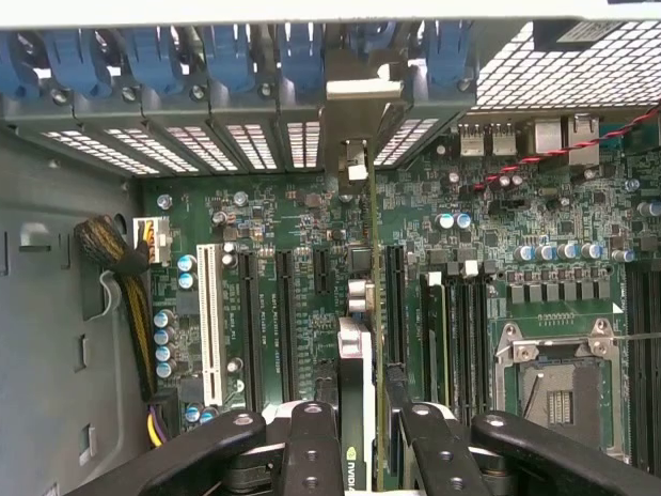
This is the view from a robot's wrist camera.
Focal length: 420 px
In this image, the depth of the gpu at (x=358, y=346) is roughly 14.1 cm.
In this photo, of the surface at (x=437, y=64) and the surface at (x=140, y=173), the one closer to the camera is the surface at (x=437, y=64).
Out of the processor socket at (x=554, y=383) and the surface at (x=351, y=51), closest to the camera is the surface at (x=351, y=51).
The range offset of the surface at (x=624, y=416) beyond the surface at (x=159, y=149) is 7.4 cm.
